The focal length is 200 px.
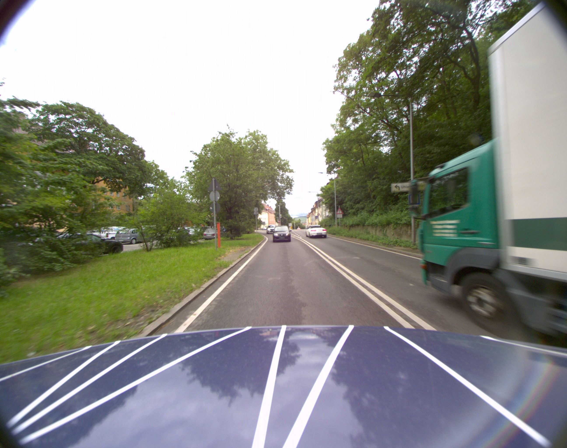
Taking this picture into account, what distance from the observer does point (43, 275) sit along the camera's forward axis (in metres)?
5.85

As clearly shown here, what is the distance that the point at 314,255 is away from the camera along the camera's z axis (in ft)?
33.5

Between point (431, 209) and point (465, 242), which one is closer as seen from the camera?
point (465, 242)

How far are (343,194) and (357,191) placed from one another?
6341mm

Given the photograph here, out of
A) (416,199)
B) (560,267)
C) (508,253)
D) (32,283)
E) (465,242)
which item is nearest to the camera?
(560,267)

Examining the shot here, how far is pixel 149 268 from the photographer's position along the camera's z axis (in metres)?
7.48

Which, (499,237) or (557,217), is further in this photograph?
(499,237)

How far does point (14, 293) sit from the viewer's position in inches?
200

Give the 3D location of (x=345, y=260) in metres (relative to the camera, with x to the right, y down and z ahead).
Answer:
(2.60, 1.47, 8.53)

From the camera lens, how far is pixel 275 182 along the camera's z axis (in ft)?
107

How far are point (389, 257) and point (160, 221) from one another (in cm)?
1289

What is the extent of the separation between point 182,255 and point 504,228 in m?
10.4

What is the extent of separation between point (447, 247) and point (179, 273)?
11030 mm

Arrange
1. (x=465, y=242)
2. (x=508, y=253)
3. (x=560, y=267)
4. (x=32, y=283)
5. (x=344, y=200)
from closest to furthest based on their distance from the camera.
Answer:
1. (x=560, y=267)
2. (x=508, y=253)
3. (x=465, y=242)
4. (x=32, y=283)
5. (x=344, y=200)

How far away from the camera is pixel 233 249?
13.0 metres

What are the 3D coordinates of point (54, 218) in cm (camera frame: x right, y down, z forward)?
(-826, -28, 714)

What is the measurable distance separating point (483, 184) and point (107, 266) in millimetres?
10861

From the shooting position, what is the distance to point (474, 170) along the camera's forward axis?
2650 mm

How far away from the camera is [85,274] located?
652cm

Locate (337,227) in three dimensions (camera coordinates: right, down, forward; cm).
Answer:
(654, 13, 2451)

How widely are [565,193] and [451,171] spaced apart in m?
10.9

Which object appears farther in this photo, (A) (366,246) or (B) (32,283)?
(A) (366,246)

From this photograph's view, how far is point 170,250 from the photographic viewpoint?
11409 millimetres
